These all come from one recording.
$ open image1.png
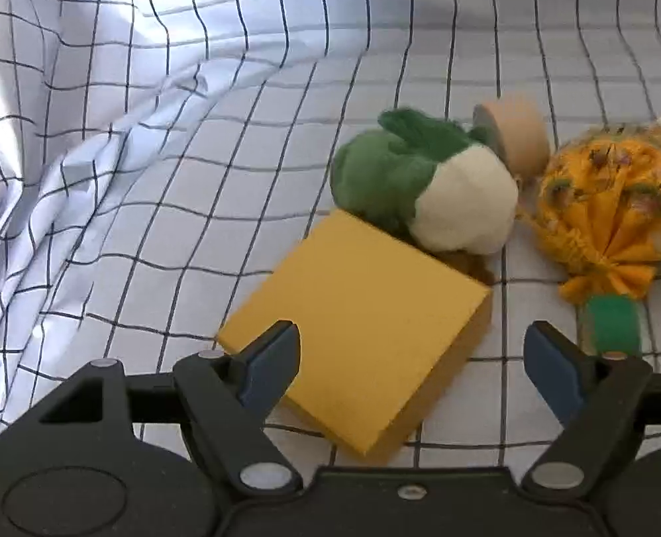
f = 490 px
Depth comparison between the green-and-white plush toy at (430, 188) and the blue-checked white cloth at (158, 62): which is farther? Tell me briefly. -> That's the blue-checked white cloth.
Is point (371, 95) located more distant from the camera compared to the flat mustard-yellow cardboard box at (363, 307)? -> yes
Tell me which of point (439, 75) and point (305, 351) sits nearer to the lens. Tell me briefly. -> The nearer one is point (305, 351).
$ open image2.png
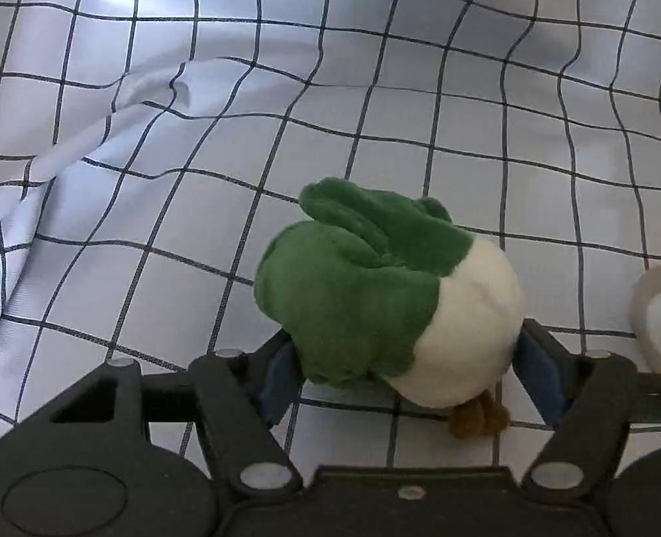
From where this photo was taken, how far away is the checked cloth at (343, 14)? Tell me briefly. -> Maybe 22.4 centimeters.
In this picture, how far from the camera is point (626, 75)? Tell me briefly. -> 23.3 centimeters or so.
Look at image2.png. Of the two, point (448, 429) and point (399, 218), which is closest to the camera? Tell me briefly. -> Point (399, 218) is nearer.
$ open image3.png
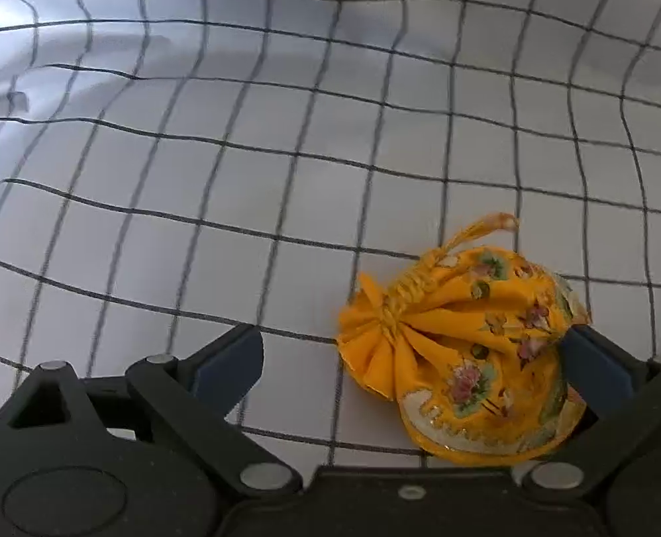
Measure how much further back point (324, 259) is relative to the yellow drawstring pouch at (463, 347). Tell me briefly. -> My estimate is 4.8 centimeters.
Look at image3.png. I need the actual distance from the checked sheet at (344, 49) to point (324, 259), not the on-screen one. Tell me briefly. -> Roughly 11.6 centimeters.
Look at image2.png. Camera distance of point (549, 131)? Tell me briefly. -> Point (549, 131) sits about 22.1 centimeters away.
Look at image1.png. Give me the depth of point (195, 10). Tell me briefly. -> Around 34.3 centimeters.
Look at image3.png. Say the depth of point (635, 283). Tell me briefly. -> Approximately 19.5 centimeters.
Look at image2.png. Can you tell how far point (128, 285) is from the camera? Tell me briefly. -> Estimated at 17.5 centimeters.
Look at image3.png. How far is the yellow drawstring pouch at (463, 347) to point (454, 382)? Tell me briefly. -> I get 1.2 centimeters.
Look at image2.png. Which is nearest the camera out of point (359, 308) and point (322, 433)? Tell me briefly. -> That's point (359, 308).
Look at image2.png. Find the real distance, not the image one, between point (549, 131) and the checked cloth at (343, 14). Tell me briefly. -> Straight line: 12.0 centimeters.
